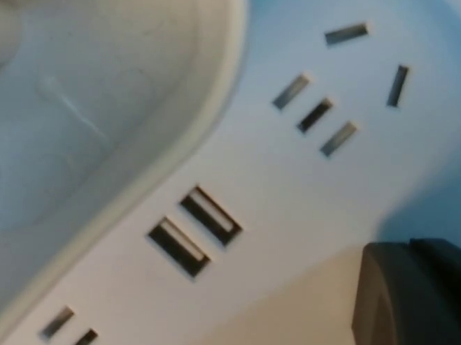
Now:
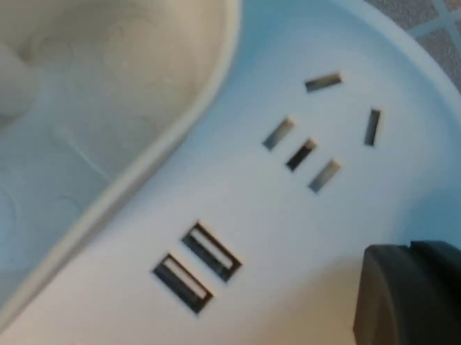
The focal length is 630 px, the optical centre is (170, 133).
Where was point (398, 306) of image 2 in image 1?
on the gripper
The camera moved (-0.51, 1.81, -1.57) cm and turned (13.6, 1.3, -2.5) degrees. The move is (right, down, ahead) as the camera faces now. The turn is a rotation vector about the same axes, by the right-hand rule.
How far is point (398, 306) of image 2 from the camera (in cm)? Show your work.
Match in image 1: it moves with the camera, so can't triangulate
Estimated depth ≈ 9.7 cm
